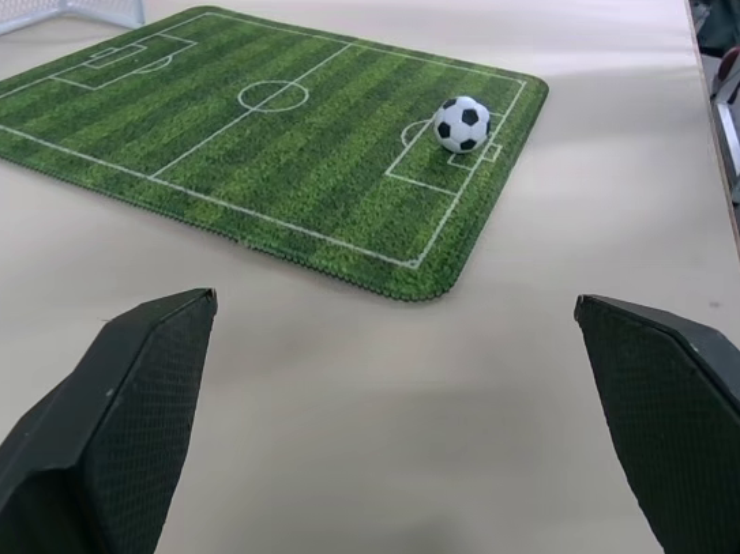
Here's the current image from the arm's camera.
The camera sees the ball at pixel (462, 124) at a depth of 21.4 cm.
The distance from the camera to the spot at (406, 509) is 11.2 cm.
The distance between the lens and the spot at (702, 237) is 19.9 cm.
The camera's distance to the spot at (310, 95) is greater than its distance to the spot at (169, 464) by 18.3 cm.
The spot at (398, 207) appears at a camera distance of 19.3 cm.
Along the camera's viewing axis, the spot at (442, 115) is 21.7 cm out.
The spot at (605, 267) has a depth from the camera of 18.0 cm.
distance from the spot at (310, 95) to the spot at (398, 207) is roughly 9.9 cm
